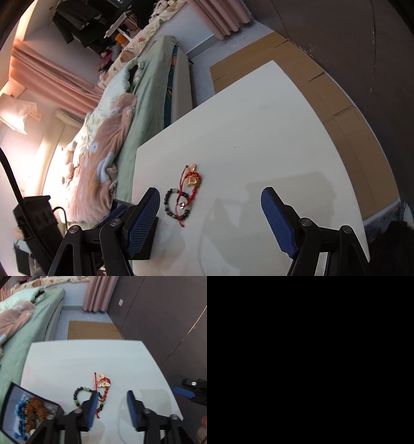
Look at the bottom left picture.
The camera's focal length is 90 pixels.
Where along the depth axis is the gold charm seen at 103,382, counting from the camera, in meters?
0.221 meters

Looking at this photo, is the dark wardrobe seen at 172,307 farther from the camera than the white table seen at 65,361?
yes

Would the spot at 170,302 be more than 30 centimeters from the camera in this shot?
yes

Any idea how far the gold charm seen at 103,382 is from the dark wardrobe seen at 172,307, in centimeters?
71.8 centimeters

